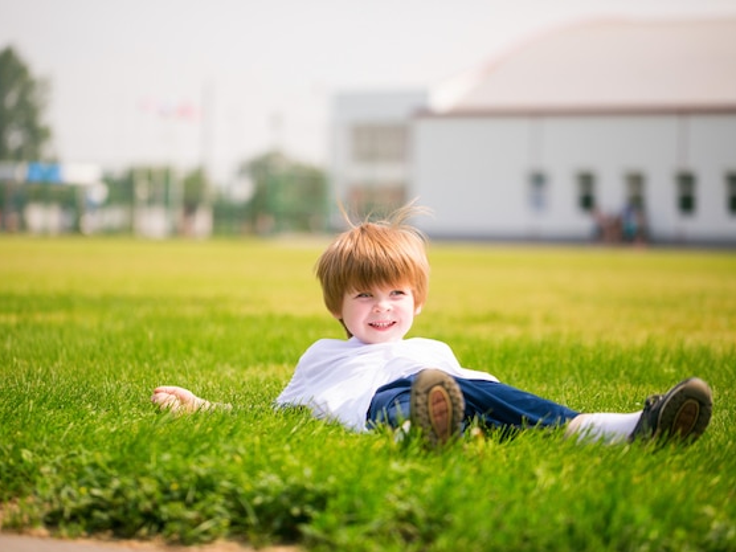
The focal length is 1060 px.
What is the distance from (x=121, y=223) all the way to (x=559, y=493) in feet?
154

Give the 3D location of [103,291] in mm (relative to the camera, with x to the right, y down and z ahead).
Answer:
(-2838, 171, 11366)

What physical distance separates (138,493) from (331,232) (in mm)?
48701

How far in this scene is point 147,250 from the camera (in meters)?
27.8

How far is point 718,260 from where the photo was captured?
94.5 feet

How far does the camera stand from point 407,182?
5449 cm

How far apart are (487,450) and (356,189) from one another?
51973mm

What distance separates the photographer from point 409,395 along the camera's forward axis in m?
3.29

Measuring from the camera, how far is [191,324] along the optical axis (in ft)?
25.5

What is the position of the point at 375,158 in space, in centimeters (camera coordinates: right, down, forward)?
(38, -611, 5501)

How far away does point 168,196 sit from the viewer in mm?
48921

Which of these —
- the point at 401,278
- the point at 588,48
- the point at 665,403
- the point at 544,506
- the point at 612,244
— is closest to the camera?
the point at 544,506

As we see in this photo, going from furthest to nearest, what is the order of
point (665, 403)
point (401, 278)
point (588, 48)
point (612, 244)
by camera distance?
point (588, 48)
point (612, 244)
point (401, 278)
point (665, 403)

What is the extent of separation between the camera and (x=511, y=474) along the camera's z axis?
2792 millimetres

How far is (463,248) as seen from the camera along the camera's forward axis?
37719 mm

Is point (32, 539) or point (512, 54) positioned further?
point (512, 54)

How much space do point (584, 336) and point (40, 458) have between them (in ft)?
17.8

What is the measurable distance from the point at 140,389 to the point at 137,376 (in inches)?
21.7

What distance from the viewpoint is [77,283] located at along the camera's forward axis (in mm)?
12774

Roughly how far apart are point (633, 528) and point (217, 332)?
5001 millimetres

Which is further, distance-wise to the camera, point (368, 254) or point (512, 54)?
point (512, 54)

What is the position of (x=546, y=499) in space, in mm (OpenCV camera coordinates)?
(431, 542, 2572)

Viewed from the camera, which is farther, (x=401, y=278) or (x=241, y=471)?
(x=401, y=278)
